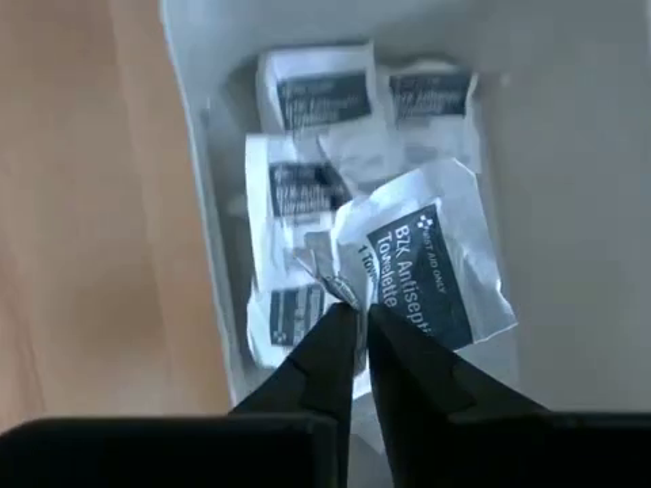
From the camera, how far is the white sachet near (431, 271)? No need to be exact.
Depth: 0.15 m.

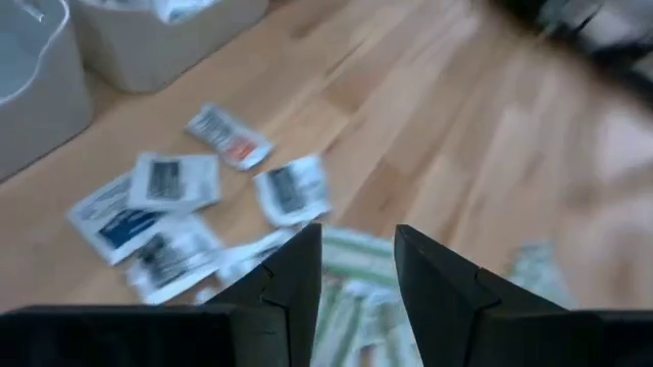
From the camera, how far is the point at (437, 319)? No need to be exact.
Depth: 0.07 m.

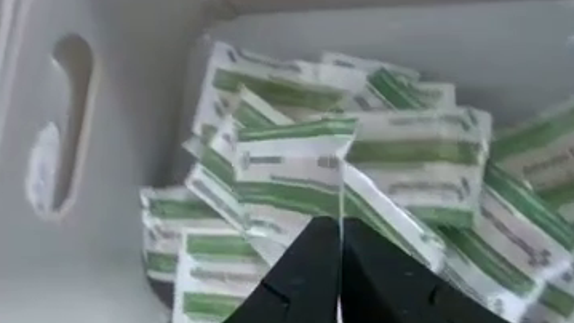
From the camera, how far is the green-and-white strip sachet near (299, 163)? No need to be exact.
Depth: 0.16 m.

